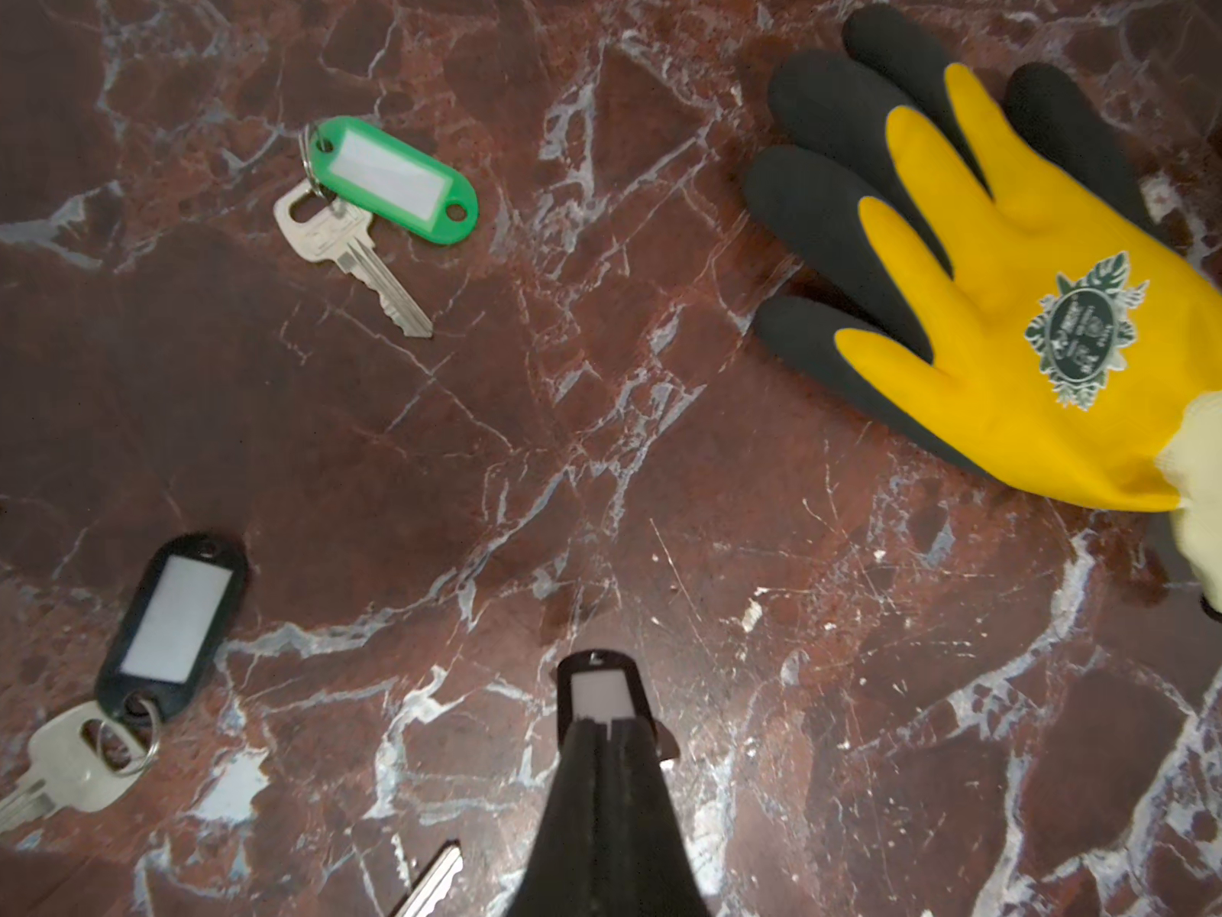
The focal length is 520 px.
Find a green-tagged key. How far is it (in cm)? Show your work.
Location: (360, 163)
Edges: (373, 212), (407, 144)
Size in pixels = √((407 − 373)² + (212 − 144)²) = 76 px
True size ≈ 2.2 cm
Depth = focal length × true size / size in pixels = 520 × 2.2 / 76 = 15.1 cm
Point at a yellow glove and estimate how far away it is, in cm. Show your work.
Location: (1058, 358)
Edges: (965, 466), (1135, 189)
Size in pixels = √((1135 − 965)² + (466 − 189)²) = 325 px
True size ≈ 11.3 cm
Depth = focal length × true size / size in pixels = 520 × 11.3 / 325 = 18.1 cm
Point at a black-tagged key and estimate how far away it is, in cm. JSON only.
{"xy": [187, 600], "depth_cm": 13.6}
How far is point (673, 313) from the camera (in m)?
0.171
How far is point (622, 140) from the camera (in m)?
0.170
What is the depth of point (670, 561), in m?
0.167
